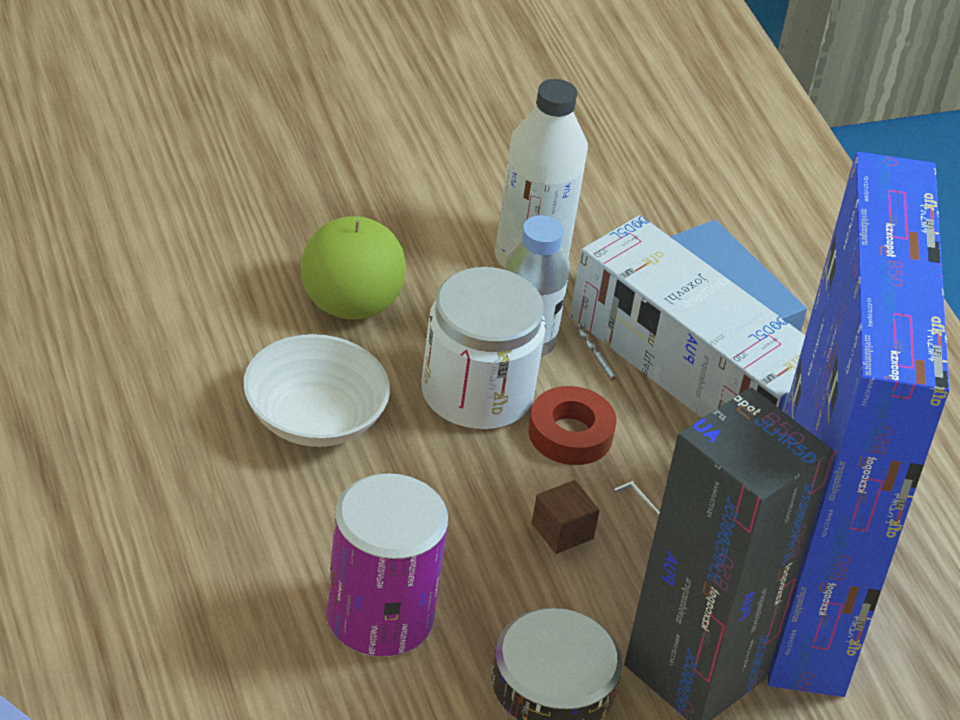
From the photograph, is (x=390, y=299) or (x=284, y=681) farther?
(x=390, y=299)

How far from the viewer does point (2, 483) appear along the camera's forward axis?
1702mm

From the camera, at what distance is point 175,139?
6.539 feet

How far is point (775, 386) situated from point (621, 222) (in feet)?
0.919

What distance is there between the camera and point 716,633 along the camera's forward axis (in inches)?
60.84

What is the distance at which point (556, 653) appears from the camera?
1.599 meters

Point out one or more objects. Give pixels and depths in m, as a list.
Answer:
- bottle (543, 167): 1.837 m
- jar (483, 348): 1.729 m

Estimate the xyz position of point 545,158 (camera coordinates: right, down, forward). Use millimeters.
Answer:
(50, -154, 1834)

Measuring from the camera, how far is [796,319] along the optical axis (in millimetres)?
1885

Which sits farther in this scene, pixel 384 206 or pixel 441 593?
pixel 384 206

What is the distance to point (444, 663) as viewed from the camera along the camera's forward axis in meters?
1.628

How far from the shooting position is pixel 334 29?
2.124 metres

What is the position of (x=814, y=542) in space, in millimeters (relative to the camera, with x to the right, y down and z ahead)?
(214, 117, 1539)

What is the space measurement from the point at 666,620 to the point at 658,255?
36.2 cm

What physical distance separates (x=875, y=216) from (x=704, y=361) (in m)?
0.276

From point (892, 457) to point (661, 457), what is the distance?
0.331m

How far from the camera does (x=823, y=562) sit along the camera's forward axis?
5.088 feet

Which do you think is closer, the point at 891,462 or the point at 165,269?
the point at 891,462
